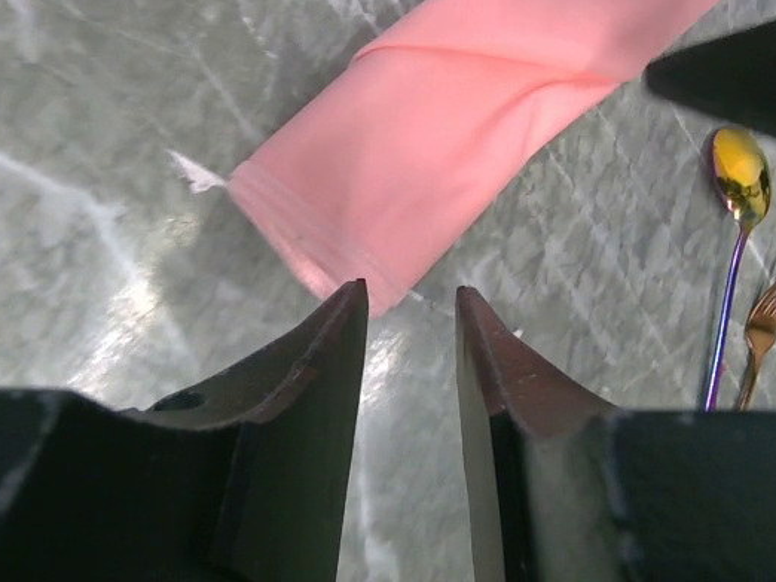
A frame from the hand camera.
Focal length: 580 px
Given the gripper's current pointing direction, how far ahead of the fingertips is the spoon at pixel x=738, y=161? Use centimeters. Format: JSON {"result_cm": 14.3}
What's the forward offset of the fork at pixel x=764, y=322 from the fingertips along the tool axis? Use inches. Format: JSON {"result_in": 3.5}
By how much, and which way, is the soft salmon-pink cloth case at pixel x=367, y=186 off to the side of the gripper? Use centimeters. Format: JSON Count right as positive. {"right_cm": -2.1}
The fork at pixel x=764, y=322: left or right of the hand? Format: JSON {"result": "right"}
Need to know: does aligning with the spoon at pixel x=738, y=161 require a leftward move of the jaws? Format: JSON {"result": false}
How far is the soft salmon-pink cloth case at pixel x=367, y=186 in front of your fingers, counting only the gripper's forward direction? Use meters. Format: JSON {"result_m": 0.075}
